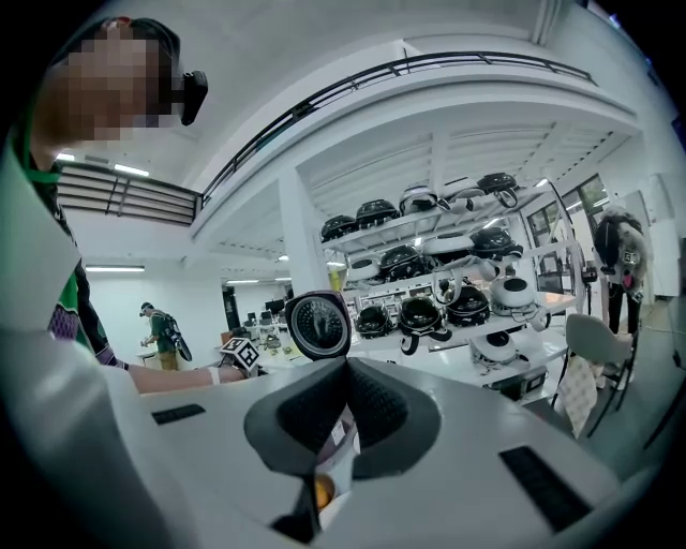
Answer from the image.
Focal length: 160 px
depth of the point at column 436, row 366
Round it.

1.3 metres.

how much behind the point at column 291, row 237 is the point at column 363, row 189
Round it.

1.0 metres.

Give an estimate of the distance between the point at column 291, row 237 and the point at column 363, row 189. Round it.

1.6 metres.

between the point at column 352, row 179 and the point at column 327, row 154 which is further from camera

The point at column 352, row 179.

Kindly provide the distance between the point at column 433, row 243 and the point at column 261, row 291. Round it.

6.5 metres.

